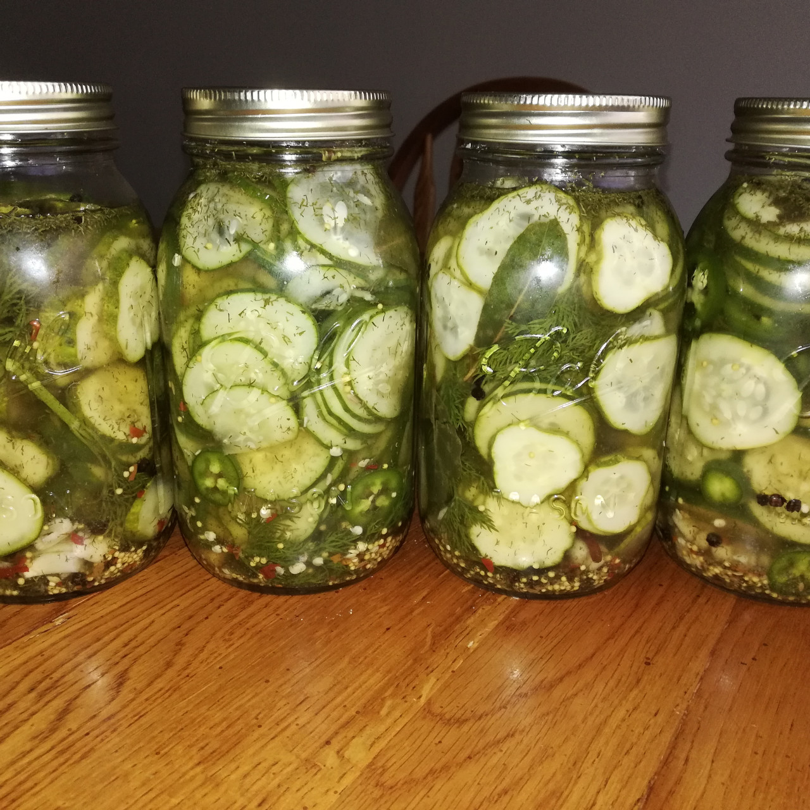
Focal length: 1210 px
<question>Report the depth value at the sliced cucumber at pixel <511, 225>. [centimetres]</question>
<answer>Roughly 43.0 cm.</answer>
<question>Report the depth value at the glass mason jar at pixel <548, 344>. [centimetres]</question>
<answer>Roughly 43.7 cm.</answer>
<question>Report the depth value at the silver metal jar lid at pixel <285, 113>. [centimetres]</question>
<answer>Roughly 41.4 cm.</answer>
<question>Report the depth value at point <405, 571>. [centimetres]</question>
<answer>Roughly 49.8 cm.</answer>
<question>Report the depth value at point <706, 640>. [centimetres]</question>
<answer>Roughly 45.8 cm.</answer>
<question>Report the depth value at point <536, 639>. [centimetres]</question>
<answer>Roughly 45.7 cm.</answer>
